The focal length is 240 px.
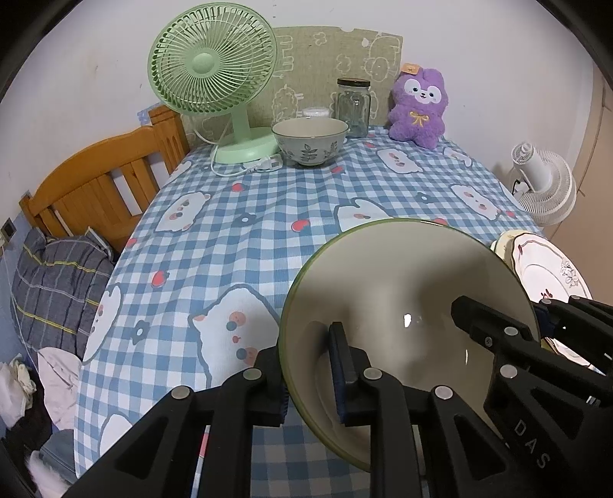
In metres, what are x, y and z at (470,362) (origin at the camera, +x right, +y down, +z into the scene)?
(0.099, 0.058, 0.112)

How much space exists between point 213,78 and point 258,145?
0.583ft

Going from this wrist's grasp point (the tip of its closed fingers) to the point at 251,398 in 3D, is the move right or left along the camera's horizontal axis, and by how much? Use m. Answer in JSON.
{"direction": "left", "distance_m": 0.019}

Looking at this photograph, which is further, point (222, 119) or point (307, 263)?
point (222, 119)

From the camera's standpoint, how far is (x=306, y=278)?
109 mm

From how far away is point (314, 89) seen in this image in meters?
0.451

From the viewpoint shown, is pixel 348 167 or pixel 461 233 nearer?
pixel 461 233

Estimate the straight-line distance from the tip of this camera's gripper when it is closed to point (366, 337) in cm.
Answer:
3.9

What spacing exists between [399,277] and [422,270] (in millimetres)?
15

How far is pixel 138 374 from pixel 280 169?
361 millimetres

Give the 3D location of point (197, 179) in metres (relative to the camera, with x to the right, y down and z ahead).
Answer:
(-0.204, -0.160, 0.374)

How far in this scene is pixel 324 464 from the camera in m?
0.124

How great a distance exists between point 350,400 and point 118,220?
914 millimetres

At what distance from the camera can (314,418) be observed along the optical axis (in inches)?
2.71

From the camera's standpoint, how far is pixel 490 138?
20.62 inches

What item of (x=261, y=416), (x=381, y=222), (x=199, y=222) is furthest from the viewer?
(x=199, y=222)

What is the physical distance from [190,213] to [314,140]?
20.9 centimetres

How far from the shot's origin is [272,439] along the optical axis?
137mm

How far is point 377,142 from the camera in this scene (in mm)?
453

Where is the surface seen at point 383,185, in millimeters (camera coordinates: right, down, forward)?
(116, -128, 337)

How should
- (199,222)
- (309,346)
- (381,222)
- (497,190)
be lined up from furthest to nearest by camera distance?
(497,190) → (199,222) → (381,222) → (309,346)

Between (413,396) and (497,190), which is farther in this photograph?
(497,190)

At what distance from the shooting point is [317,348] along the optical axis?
11.0 cm

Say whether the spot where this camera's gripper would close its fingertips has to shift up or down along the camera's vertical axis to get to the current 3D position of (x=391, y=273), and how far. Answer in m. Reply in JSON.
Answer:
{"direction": "up", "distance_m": 0.031}

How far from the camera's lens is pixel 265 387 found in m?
0.073

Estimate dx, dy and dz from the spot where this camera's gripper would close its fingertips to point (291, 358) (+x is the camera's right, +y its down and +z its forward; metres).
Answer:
(-0.006, 0.000, -0.046)

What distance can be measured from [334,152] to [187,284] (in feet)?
0.956
